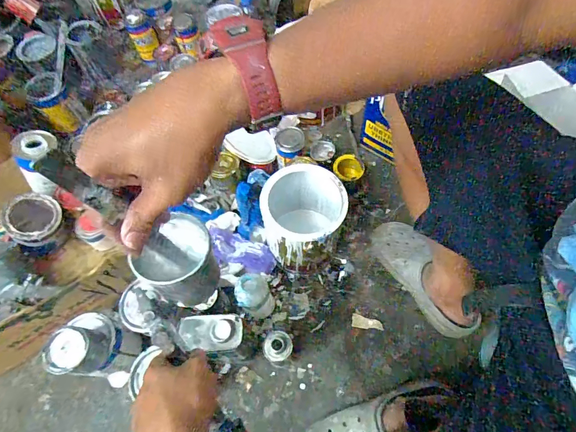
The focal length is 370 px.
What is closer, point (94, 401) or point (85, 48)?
point (94, 401)

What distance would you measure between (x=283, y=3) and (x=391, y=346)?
94.3 centimetres

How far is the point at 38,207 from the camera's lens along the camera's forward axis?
82.0cm

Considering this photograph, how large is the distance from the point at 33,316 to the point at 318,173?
1.978 feet

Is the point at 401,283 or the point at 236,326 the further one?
the point at 401,283

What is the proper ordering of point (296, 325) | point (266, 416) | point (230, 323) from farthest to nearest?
point (296, 325) → point (266, 416) → point (230, 323)

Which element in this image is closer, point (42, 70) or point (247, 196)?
point (247, 196)

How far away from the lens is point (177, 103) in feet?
0.79

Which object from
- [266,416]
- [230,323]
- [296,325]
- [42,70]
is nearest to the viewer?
[230,323]

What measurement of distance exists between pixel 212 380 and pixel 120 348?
0.19 m

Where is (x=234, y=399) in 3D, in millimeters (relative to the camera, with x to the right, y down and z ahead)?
(-103, 358, 723)

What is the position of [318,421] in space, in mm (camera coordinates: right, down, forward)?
(59, 388, 694)

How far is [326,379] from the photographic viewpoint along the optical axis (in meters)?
0.74

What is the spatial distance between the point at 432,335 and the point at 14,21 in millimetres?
1377

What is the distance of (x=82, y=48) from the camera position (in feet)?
3.46

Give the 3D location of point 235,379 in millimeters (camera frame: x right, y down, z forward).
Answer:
(-105, 327, 744)

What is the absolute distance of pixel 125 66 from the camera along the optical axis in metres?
1.13

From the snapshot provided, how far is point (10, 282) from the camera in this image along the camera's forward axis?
2.497 feet

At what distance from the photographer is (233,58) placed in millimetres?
237

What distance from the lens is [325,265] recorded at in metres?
0.85

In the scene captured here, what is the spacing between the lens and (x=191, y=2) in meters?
1.29

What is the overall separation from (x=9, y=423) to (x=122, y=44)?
0.97 m

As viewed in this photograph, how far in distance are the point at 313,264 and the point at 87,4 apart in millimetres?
1082
